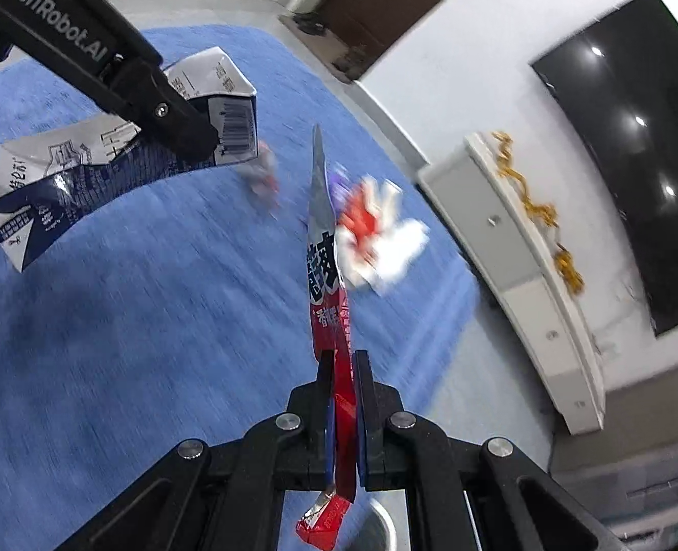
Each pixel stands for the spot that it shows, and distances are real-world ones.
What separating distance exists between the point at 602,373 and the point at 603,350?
181mm

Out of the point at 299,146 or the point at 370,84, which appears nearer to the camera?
the point at 299,146

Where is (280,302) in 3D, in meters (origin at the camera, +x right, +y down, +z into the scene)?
(-0.043, 0.020, 0.226)

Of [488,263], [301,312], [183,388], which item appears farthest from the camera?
[488,263]

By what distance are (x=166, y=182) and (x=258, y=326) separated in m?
0.129

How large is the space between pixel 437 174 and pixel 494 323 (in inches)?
31.19

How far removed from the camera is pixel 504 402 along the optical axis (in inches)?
48.29

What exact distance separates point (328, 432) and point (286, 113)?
0.337 meters

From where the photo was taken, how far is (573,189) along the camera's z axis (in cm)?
107.0

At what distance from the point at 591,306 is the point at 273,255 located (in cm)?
170.8

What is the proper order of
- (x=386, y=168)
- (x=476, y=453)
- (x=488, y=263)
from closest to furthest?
(x=476, y=453)
(x=386, y=168)
(x=488, y=263)

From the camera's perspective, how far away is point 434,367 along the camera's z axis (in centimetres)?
29.9

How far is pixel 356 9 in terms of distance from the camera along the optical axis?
1.566m

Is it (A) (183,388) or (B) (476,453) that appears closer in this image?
(B) (476,453)

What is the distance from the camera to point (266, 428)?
0.236ft

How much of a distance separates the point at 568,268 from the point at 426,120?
945 millimetres

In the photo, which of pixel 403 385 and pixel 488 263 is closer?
pixel 403 385

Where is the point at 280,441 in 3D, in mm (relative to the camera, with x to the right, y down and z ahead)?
(-14, 40, 67)

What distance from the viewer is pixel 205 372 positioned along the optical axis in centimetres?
17.5

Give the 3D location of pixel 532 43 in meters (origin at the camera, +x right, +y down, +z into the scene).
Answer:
(0.793, -0.961, 0.845)

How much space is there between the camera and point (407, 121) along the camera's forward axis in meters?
1.365

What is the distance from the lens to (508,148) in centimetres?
106.3

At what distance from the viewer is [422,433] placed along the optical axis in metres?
0.069
